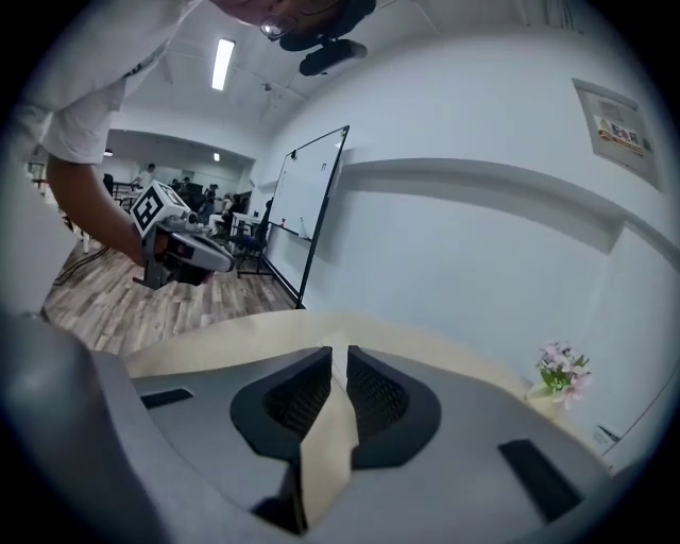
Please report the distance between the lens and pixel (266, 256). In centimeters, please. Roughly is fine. I'd say 278 centimeters.
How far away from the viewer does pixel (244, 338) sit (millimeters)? Around 242 millimeters.
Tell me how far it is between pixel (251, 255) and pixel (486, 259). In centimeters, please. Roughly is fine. Roughly 304 centimeters.
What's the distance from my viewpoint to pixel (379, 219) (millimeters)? The camera is 1081 millimeters from pixel (379, 219).
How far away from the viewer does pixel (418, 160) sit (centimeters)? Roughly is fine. 74 centimeters from the camera.
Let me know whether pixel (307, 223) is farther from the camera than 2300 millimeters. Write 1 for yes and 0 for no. 0
